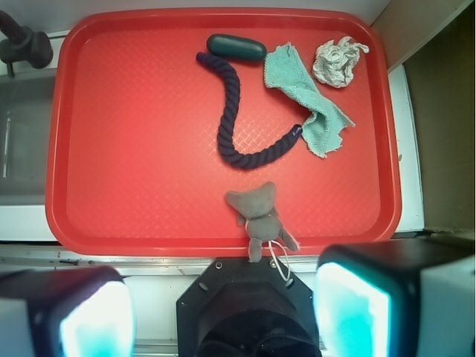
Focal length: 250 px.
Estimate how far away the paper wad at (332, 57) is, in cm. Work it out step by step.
Physical size ≈ 5.1 cm
Edge pixels: (317, 48), (353, 69)
Apparent size = √((353 - 317)² + (69 - 48)²) = 42 px
Depth = focal length · physical size / apparent size = 250 · 5.1 / 42 = 30.4 cm
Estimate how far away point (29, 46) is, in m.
0.27
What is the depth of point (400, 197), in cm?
27.1
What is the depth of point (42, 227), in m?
0.28
